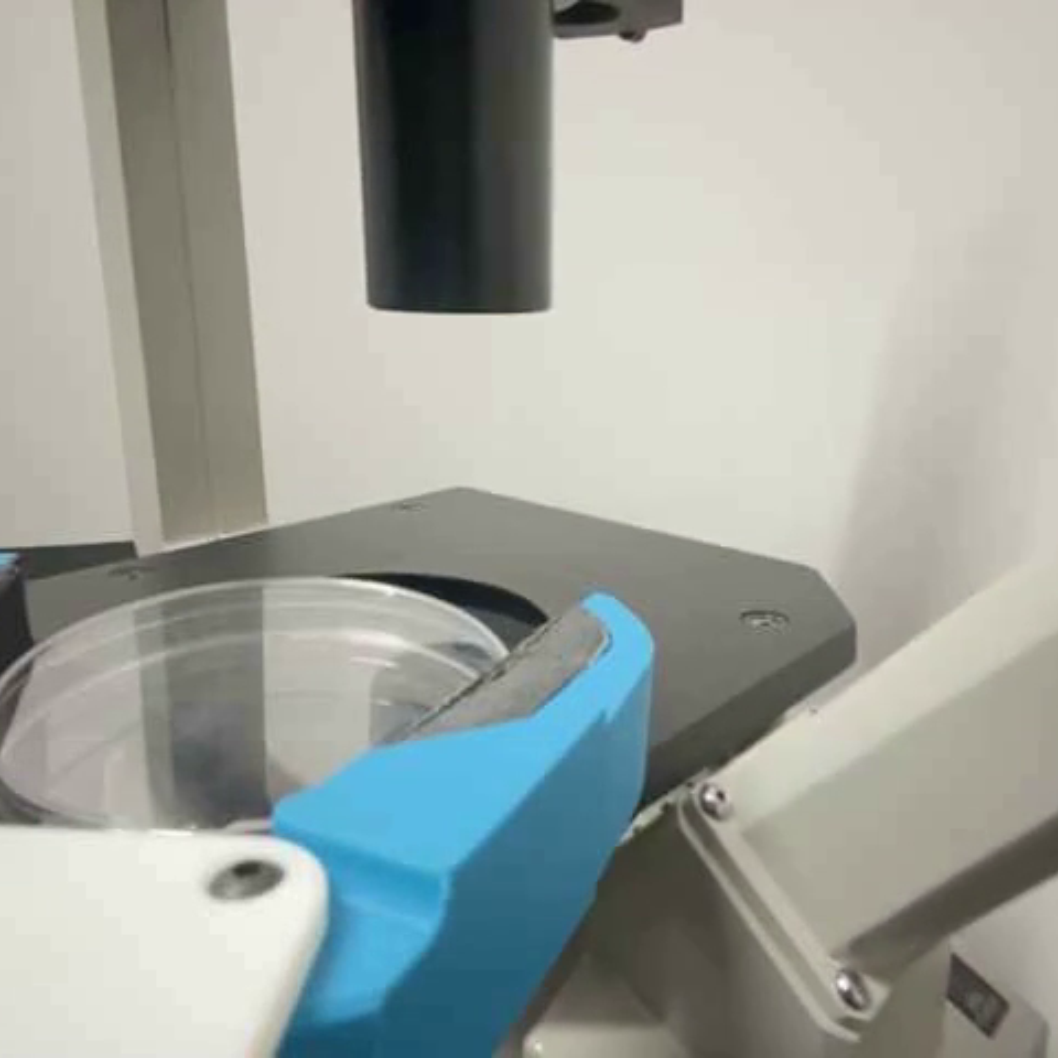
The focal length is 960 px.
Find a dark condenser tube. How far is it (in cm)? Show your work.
Position in the image: (452, 71)
Edge pixels: (362, 156), (549, 156)
Size in pixels = 549 - 362 = 187 px
Actual size ≈ 4.2 cm
Depth = focal length × actual size / size in pixels = 960 × 4.2 / 187 = 21.6 cm
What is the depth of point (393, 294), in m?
0.22
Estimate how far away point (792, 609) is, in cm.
24.6
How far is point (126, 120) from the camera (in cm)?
29.7
